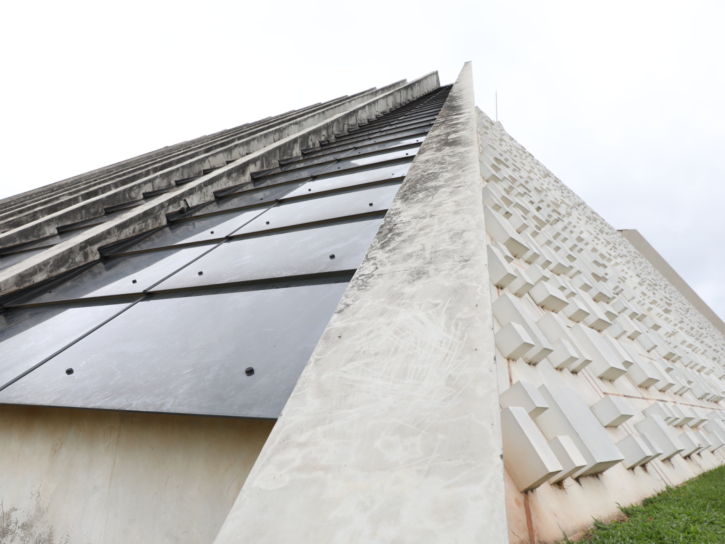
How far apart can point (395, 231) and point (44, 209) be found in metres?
7.26

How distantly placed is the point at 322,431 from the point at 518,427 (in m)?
0.56

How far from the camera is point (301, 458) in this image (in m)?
1.02

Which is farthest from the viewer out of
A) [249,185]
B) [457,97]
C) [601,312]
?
[457,97]

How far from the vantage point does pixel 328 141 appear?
806cm

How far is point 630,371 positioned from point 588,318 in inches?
18.3

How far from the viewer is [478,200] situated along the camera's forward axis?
6.92 ft

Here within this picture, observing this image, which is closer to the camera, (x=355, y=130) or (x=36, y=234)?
(x=36, y=234)

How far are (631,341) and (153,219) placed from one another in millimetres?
5111

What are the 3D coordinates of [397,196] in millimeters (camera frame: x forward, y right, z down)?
(2677, 221, -479)

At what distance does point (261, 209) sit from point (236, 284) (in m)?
1.83

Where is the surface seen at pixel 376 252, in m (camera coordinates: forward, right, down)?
(1.97, 0.06, -0.09)

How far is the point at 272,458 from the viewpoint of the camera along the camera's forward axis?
1.05m

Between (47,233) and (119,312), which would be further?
(47,233)

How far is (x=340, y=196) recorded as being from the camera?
3.96m

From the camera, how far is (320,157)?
6.31 metres

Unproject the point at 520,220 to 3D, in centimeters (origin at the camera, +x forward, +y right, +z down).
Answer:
(393, 148, -49)

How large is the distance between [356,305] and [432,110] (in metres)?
7.50

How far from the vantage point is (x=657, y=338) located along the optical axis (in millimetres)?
4613

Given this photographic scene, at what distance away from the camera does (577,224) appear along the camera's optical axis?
26.3 ft

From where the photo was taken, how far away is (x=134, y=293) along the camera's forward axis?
10.1 feet

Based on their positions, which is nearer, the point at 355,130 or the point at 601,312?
the point at 601,312

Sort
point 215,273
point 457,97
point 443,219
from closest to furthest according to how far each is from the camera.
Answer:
point 443,219
point 215,273
point 457,97
